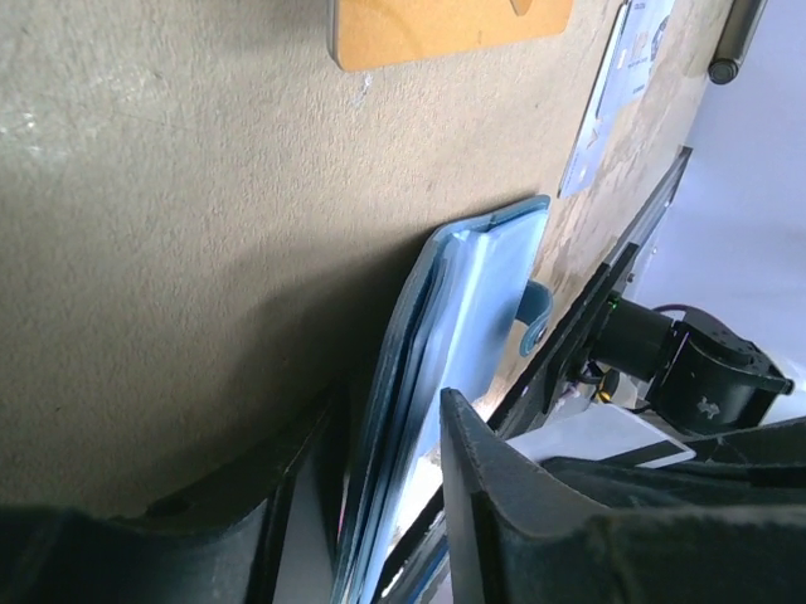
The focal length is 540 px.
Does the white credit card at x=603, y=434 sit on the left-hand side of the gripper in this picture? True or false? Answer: false
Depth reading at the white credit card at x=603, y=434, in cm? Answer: 21.4 centimetres
